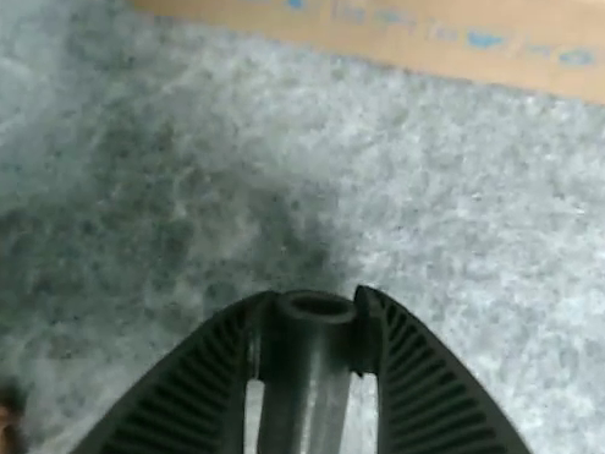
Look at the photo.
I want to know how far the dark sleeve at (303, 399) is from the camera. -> 11.4 cm
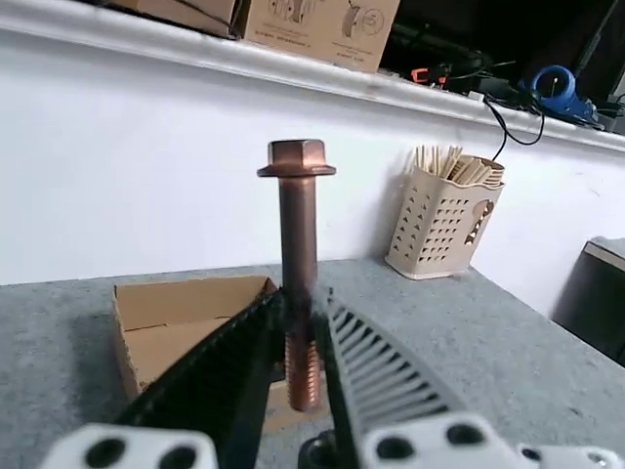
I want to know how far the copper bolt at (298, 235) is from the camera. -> 11.7 cm
